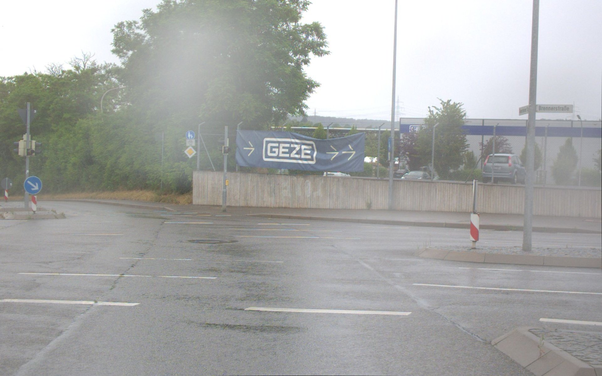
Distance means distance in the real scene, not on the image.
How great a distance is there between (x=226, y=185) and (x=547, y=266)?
2862 centimetres

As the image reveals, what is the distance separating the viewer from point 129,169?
69475mm

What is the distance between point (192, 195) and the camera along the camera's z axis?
5228cm

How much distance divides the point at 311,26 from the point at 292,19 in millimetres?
964

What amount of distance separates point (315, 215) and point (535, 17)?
17514 mm

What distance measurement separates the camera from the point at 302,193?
4298 centimetres

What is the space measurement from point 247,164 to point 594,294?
31698 millimetres

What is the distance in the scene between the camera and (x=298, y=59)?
159ft

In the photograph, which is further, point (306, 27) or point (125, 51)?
point (125, 51)

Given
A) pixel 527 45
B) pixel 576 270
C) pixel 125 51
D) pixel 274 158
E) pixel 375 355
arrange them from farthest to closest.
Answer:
pixel 125 51
pixel 274 158
pixel 527 45
pixel 576 270
pixel 375 355

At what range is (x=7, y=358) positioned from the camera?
8.77 m

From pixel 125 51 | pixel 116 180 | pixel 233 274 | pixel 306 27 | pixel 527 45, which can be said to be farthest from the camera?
pixel 116 180

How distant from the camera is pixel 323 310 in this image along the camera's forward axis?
11970mm

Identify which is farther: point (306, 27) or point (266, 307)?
point (306, 27)

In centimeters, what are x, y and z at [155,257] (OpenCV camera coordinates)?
(-257, 130, 1919)

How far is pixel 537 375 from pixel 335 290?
6034mm

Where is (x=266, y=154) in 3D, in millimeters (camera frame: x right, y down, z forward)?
(-1338, -1208, 44465)

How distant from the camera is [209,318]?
11.3m

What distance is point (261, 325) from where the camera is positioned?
10.8m

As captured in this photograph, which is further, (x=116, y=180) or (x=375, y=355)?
(x=116, y=180)

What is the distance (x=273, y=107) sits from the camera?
160ft

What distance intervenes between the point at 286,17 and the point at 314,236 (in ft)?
90.1

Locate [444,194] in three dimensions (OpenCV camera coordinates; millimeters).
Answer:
(5170, 367, 38288)
